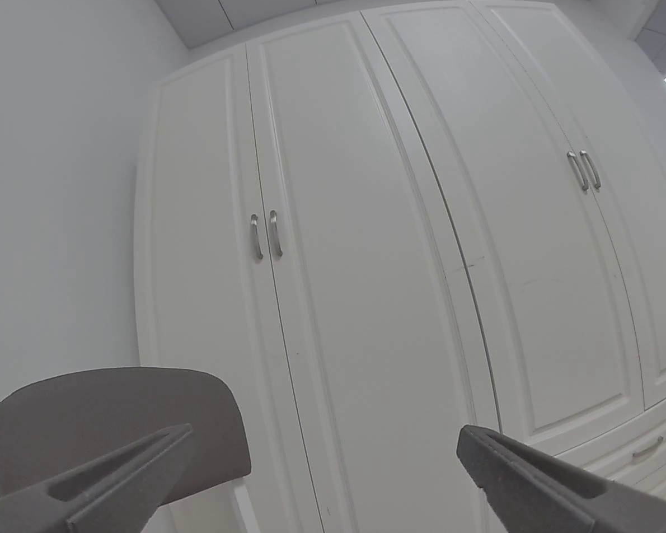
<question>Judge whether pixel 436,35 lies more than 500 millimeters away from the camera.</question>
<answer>yep</answer>
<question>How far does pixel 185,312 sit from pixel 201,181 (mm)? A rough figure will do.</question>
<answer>roughly 342 millimeters</answer>
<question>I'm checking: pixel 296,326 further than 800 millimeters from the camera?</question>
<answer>nope</answer>
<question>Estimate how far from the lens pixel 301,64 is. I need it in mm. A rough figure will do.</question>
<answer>roughly 767 millimeters</answer>
